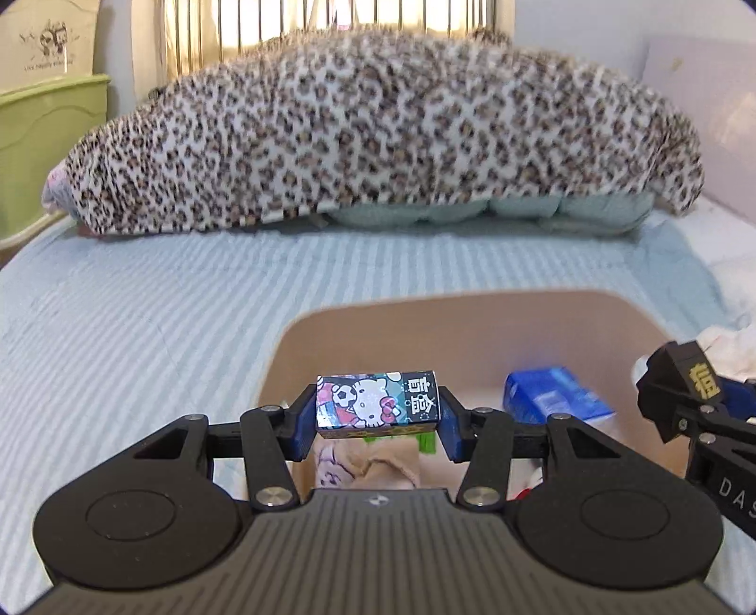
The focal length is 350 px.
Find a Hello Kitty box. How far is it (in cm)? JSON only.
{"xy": [377, 400], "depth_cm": 13.3}
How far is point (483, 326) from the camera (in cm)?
28.1
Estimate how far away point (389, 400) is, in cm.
13.3
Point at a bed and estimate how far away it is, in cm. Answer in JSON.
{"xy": [141, 303], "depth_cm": 43.3}
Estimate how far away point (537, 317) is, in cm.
28.1
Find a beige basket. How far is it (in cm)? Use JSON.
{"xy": [473, 312], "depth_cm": 27.4}
